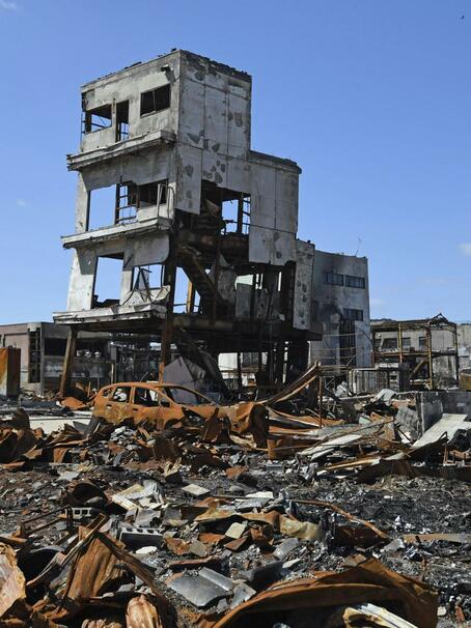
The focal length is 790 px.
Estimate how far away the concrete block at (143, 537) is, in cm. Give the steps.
Edge pixels: (118, 538), (163, 538)
Real size ≈ 38.9 cm
Apparent size = 163 - 118 = 45 px
Depth = focal length × real size / apparent size = 790 × 38.9 / 45 = 682.9 cm
